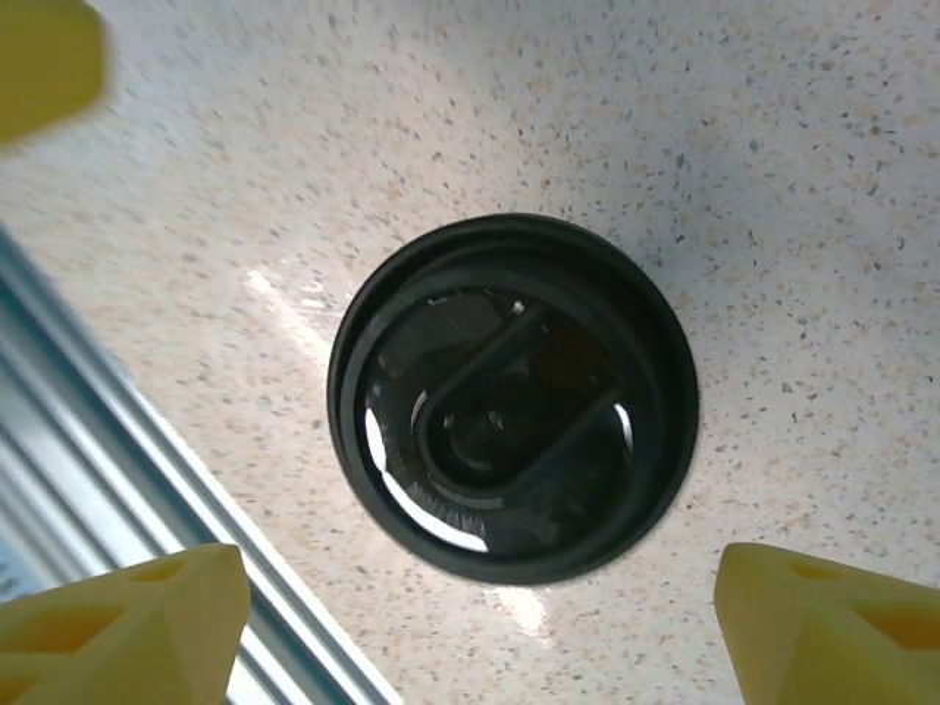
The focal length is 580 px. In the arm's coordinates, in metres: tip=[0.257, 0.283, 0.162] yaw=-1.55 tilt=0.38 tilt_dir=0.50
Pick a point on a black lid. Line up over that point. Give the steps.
Black lid: pixel (511, 401)
Going straight down, the gripper lands at: (508, 498)
Error right in the image ~ 0.000 m
Error up in the image ~ 0.021 m
Image right, in the arm's axes = (cos(yaw), sin(yaw)) = (cos(-1.55), sin(-1.55)) = (0.021, -1.000)
Image up, in the arm's axes = (-sin(yaw), cos(yaw)) = (1.000, 0.021)
Move = error right * image right + error up * image up = 0.000 * (0.021, -1.000) + 0.021 * (1.000, 0.021) = (0.021, 0.000) m
Target = tip + move = (0.257, 0.283) + (0.021, 0.000) = (0.278, 0.283) m
Length of the move = sqrt(0.021**2 + 0.000**2) = 0.021 m
Lined up already (within 0.02 m)? 0.021 >= 0.02, so no
